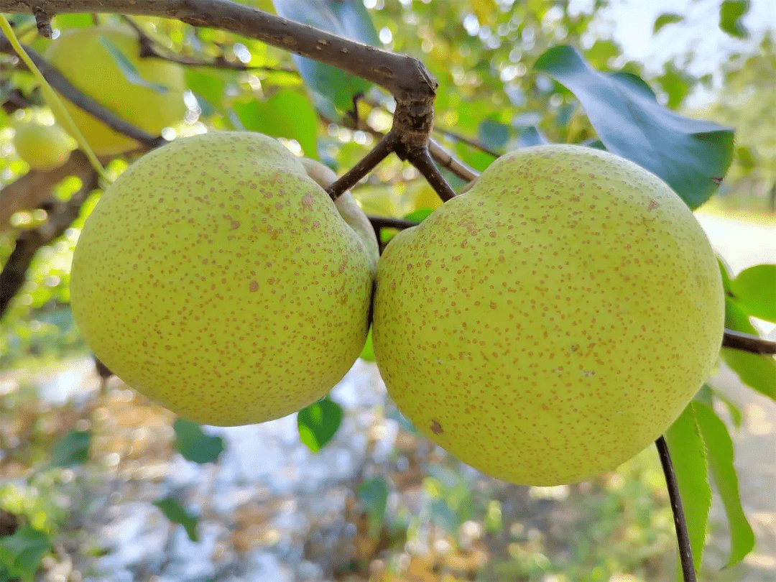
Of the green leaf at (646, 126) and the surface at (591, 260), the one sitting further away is the green leaf at (646, 126).
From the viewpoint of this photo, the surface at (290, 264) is 6 inches away.
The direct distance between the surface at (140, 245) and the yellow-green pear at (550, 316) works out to 4 inches.
